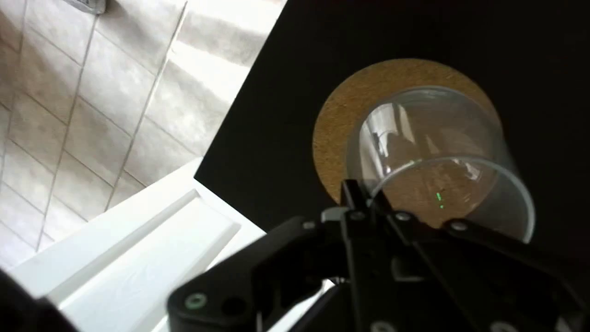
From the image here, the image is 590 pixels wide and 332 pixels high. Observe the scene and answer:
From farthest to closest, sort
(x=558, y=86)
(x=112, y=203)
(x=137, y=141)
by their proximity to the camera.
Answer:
(x=112, y=203)
(x=137, y=141)
(x=558, y=86)

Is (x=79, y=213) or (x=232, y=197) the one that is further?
(x=79, y=213)

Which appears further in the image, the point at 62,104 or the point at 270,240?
the point at 62,104

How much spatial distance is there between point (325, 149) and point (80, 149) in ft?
5.11

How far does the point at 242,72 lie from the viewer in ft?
3.80

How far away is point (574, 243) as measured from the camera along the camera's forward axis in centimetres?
33.6

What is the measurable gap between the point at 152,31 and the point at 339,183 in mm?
1104

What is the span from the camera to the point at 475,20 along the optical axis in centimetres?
29.0

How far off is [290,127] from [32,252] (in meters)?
2.35

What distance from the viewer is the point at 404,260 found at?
108 millimetres

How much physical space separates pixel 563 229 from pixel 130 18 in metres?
1.35

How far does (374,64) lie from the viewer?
0.32 meters

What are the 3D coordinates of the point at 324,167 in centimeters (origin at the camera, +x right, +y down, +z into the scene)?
(3.1, 0.0, 38.2)

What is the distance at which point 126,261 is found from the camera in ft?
2.80

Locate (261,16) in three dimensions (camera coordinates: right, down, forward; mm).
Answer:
(-111, -475, 1062)

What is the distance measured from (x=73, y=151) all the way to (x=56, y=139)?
0.10m

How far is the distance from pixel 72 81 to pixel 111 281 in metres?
1.00

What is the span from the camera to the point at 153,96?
1.31 m

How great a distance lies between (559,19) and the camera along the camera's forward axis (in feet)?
0.90

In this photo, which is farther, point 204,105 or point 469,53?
point 204,105

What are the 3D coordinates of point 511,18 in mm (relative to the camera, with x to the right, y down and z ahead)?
(179, -124, 282)

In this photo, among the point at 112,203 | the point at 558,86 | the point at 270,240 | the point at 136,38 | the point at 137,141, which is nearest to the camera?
the point at 270,240

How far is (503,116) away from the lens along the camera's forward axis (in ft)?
1.02
